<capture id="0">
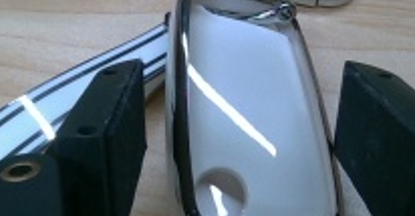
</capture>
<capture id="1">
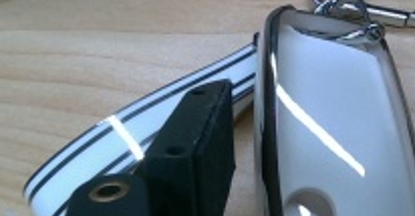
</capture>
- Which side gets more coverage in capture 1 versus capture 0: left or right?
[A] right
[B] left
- B
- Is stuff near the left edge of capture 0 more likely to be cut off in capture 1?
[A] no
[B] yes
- A
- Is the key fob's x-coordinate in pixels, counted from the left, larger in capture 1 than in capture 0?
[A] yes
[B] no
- A
